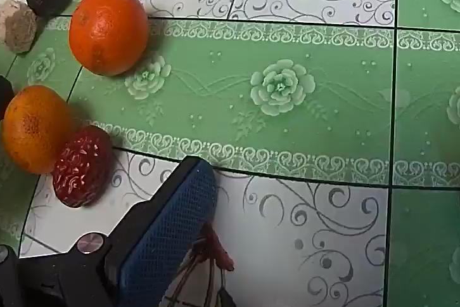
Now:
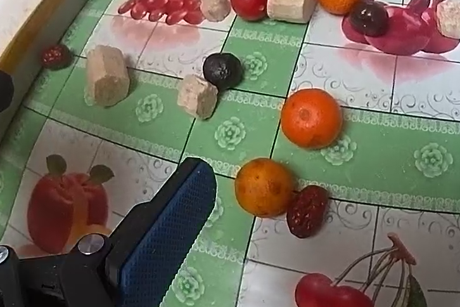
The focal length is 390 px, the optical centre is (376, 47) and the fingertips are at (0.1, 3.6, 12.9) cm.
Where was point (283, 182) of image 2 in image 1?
[46, 117]
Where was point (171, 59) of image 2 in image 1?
out of view
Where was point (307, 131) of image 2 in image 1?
[89, 43]
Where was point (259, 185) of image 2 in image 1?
[14, 120]
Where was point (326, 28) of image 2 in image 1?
out of view
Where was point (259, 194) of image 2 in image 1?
[13, 133]
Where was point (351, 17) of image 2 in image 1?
out of view
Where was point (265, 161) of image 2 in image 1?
[34, 89]
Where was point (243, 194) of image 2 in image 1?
[3, 136]
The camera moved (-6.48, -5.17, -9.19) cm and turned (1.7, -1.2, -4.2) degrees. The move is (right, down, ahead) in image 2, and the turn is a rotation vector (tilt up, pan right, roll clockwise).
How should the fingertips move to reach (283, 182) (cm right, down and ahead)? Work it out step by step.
Match in image 1: (46, 117)
Lens distortion: too large to triangulate
Depth ≈ 19.0 cm
Right of the camera ≈ -4.8 cm
Down from the camera ≈ 7.0 cm
From the fingertips = (right, down, depth) - fingertips = (-4.8, 7.0, 19.0) - (0.1, 3.6, 12.9) = (-4.9, 3.4, 6.1) cm
Between the fingers? no
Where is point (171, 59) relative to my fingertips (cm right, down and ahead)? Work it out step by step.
Match in image 1: out of view, so can't triangulate
Depth ≈ 25.9 cm
Right of the camera ≈ -15.1 cm
Down from the camera ≈ 0.9 cm
From the fingertips = (right, down, depth) - fingertips = (-15.1, 0.9, 25.9) - (0.1, 3.6, 12.9) = (-15.2, -2.7, 13.0) cm
Between the fingers? no
